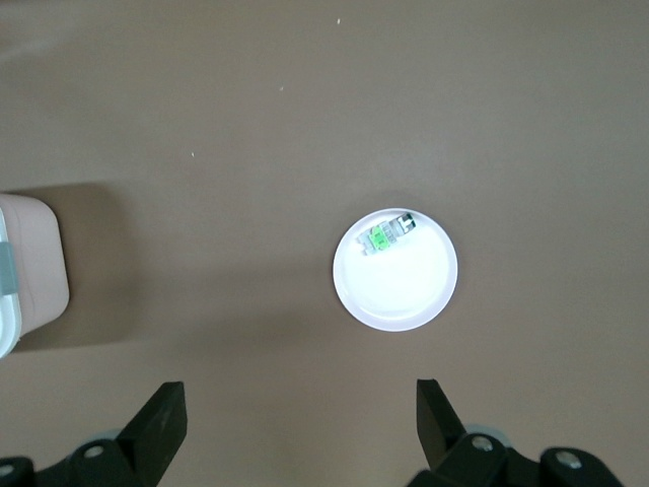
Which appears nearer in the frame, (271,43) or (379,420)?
(271,43)

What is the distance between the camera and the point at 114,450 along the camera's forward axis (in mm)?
104

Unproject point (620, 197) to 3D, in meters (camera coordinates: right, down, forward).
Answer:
(0.435, -0.071, 0.576)

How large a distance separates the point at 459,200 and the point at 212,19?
455 millimetres

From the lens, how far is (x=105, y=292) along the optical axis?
62.0 centimetres

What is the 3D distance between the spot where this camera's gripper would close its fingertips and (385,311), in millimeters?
452

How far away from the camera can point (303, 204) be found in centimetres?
59.6

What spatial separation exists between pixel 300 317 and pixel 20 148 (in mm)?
508

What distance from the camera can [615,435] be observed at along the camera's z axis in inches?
23.92

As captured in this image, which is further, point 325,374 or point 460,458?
point 325,374

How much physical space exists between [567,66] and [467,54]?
144 mm

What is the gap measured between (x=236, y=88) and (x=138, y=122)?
160 millimetres

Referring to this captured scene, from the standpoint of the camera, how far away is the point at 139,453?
0.375ft

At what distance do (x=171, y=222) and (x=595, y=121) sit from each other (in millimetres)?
650

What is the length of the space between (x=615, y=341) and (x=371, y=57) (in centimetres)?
56.6

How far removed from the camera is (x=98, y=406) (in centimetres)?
63.8

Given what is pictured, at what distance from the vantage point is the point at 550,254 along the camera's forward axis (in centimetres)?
58.7

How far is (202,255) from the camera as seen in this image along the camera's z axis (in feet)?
1.998

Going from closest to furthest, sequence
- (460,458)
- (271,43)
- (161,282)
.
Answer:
(460,458)
(271,43)
(161,282)

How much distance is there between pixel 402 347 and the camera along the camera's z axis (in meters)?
0.609

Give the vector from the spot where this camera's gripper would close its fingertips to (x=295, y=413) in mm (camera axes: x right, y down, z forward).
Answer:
(-39, 210, 462)

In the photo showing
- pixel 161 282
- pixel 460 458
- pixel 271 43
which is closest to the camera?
pixel 460 458

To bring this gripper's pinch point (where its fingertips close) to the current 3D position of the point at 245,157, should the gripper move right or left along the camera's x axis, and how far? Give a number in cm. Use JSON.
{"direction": "left", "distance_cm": 11.1}

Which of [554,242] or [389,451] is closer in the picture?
[554,242]

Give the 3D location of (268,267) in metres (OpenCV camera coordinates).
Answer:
(-0.090, 0.034, 0.606)

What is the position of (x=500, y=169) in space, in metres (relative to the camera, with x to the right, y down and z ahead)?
(0.257, -0.111, 0.579)

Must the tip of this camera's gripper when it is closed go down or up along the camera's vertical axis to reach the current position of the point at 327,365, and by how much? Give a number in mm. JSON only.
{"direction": "down", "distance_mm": 130}
